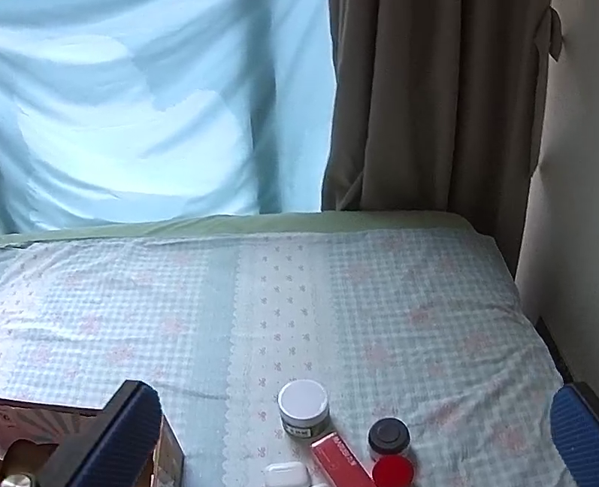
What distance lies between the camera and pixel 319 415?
1.895 feet

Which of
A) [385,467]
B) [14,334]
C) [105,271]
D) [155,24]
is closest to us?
[385,467]

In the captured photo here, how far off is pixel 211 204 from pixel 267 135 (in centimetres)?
27.5

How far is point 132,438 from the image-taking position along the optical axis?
99 mm

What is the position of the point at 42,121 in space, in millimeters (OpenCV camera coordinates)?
(-753, -352, 1155)

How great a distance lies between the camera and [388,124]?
0.94m

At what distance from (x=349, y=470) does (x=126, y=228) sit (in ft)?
2.59

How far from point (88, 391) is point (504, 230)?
3.138 feet

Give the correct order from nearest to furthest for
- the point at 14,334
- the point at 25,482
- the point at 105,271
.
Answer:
the point at 25,482 < the point at 14,334 < the point at 105,271

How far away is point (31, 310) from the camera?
84.3 centimetres

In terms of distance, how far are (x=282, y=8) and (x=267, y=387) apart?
848 millimetres

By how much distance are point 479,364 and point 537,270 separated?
432mm

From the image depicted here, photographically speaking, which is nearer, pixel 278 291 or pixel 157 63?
pixel 278 291

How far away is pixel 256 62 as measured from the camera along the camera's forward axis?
42.79 inches

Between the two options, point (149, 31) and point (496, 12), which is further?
point (149, 31)

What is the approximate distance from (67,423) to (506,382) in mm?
652

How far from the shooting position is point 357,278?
2.830 ft

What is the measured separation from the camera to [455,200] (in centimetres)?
108.5

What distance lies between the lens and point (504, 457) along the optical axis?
1.736 ft

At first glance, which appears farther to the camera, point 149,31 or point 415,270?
point 149,31

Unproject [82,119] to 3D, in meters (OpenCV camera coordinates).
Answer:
(-0.614, -0.343, 1.157)

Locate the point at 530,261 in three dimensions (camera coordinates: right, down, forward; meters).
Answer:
(0.553, 0.043, 1.012)

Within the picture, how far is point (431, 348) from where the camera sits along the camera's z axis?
70.9cm
